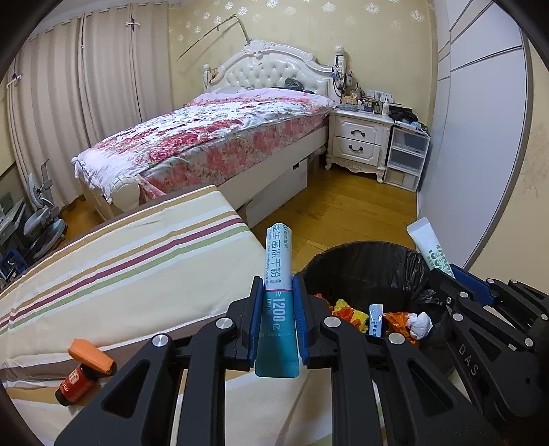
- nearest to cam (the striped bench at (137, 261)|the bin at (364, 267)): the striped bench
- which nearer the white tube at (430, 247) or the teal sachet at (277, 301): the teal sachet
- camera depth of pixel (206, 300): 0.19m
- depth of pixel (245, 378): 0.13m
- foreground pick, pixel (402, 285) vs pixel (198, 298): pixel (198, 298)
